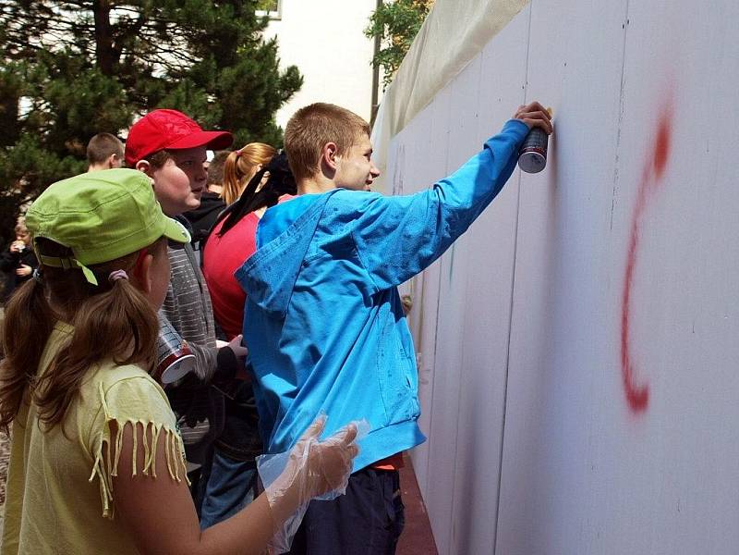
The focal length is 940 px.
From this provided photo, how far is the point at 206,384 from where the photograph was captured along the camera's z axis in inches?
109

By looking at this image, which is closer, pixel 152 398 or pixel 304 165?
pixel 152 398

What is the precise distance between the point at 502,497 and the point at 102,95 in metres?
11.4

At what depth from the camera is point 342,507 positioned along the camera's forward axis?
2.47 m

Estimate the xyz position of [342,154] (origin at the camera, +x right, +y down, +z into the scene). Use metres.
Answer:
(-0.08, -0.37, 2.84)

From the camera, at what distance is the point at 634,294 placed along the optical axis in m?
1.74

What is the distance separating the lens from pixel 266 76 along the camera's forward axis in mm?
14656

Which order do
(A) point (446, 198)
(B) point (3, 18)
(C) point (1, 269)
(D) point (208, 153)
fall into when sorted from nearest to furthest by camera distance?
(A) point (446, 198), (D) point (208, 153), (C) point (1, 269), (B) point (3, 18)

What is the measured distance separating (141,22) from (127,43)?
398mm

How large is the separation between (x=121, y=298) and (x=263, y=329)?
3.71 feet

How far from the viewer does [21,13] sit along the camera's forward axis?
13.9 meters

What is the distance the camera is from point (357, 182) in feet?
9.36

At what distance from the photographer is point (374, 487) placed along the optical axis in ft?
8.20

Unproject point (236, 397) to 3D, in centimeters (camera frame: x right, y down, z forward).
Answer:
(-47, 42, 332)

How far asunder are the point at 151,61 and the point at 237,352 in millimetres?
12214

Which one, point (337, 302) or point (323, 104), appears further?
point (323, 104)

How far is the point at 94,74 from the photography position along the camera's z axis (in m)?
13.1

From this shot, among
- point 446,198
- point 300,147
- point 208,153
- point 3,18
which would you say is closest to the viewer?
point 446,198

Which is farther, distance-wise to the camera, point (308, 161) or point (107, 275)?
point (308, 161)

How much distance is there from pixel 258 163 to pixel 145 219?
2687 millimetres

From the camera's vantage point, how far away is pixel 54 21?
14.1 metres

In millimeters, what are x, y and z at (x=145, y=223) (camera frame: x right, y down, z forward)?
(-419, -101, 1760)

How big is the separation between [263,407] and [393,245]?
29.6 inches
